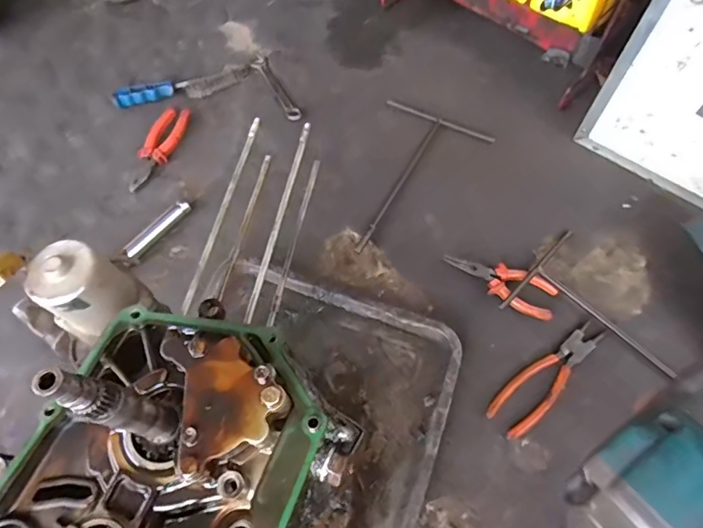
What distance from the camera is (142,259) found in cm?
67.7

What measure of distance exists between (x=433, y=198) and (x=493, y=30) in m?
0.346

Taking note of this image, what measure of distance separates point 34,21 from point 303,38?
551mm

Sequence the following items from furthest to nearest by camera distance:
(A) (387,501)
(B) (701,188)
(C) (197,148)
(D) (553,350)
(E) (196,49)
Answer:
1. (E) (196,49)
2. (C) (197,148)
3. (B) (701,188)
4. (D) (553,350)
5. (A) (387,501)

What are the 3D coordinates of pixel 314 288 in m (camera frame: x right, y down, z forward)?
(-0.051, 0.033, 0.633)

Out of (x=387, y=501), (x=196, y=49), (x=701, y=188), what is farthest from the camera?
(x=196, y=49)

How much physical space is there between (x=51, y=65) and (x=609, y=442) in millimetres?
1039

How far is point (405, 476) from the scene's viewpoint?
1.740 ft

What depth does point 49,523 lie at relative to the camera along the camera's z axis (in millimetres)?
267

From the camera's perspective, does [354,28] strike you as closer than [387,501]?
No

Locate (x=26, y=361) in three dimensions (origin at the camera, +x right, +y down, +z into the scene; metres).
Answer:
(-0.441, 0.133, 0.628)

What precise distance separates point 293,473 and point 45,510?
5.91 inches

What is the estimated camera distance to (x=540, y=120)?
0.809m

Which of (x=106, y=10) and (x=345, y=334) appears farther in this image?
(x=106, y=10)

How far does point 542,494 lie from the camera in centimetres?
52.5

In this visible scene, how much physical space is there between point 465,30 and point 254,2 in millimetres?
455

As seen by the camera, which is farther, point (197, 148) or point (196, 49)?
point (196, 49)

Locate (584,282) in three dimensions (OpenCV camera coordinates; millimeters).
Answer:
(323, 26, 643)

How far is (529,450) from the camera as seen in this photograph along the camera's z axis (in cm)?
55.3

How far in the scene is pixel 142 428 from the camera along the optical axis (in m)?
0.250

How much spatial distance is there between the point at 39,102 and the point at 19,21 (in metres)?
0.267

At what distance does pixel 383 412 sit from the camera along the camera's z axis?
0.572m

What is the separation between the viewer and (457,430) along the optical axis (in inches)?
22.51
